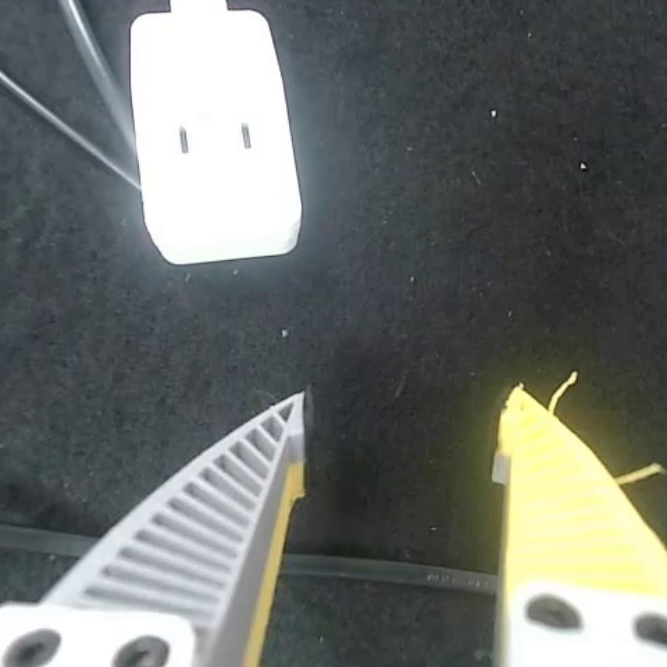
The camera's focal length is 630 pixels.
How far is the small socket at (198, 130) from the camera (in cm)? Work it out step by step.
Real size ≈ 3.0 cm
Opposite edges: (136, 138), (287, 120)
Size in the image = √((287 − 136)² + (138 − 120)²) = 152 px
Depth = focal length × real size / size in the image = 630 × 3.0 / 152 = 12.4 cm
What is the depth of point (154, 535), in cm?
8.8
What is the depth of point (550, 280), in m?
0.161
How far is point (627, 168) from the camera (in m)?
0.168
